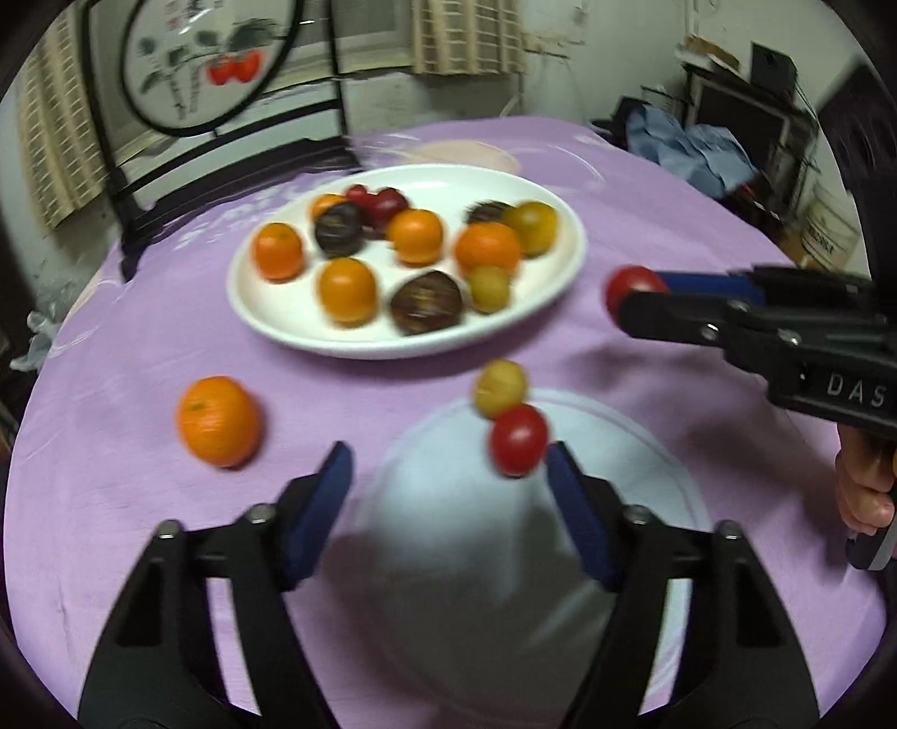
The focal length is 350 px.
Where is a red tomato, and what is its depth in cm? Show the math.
Position in the image: (518, 441)
Endpoints: (507, 475), (530, 405)
Apparent size = sqrt((530 - 507)^2 + (475 - 405)^2) = 74 px
Real size ≈ 3.0 cm
Distance from the camera = focal length * real size / apparent size = 350 * 3.0 / 74 = 14.2 cm
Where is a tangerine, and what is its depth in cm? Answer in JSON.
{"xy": [219, 419], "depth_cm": 13.1}
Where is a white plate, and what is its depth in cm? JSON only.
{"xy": [287, 312], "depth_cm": 20.7}
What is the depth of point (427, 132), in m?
0.471
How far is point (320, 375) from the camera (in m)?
0.182
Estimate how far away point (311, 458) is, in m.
0.151
